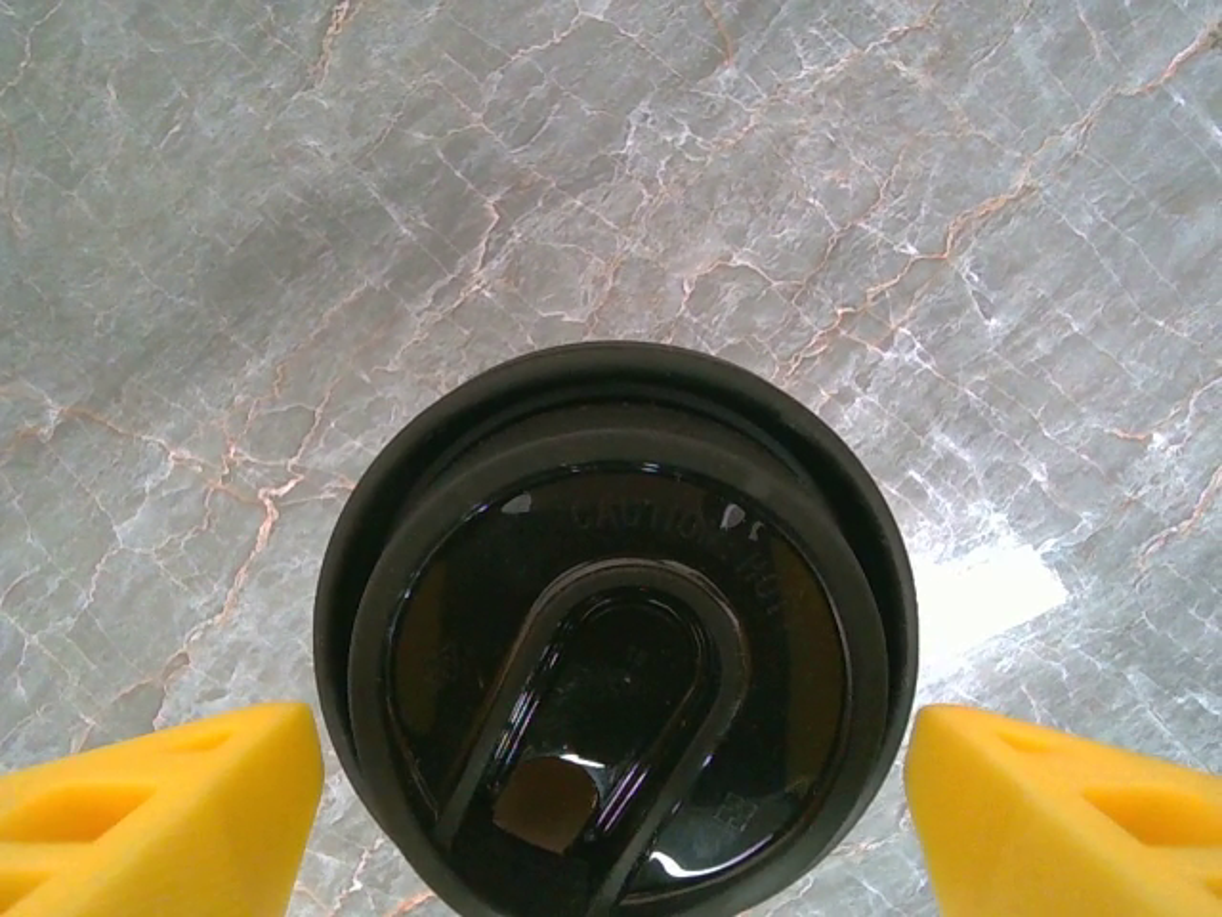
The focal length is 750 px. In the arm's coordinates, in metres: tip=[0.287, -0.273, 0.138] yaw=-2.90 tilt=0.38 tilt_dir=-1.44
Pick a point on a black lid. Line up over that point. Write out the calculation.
Black lid: at (617, 612)
Where the gripper would land: (609, 713)
Offset right in the picture ≈ 0.001 m
Offset up in the picture ≈ 0.014 m
Picture right, in the arm's axes = (cos(yaw), sin(yaw)) = (cos(-2.90), sin(-2.90)) = (-0.971, -0.239)
Picture up, in the arm's axes = (-sin(yaw), cos(yaw)) = (0.239, -0.971)
Move = offset right * picture right + offset up * picture up = 0.001 * (-0.971, -0.239) + 0.014 * (0.239, -0.971) = (0.002, -0.014) m
Goal = tip + move = (0.287, -0.273) + (0.002, -0.014) = (0.289, -0.287) m
Length of the move = sqrt(0.002^2 + (-0.014)^2) = 0.014 m
Lined up before the move (within 0.02 m)? 0.014 < 0.02, so yes
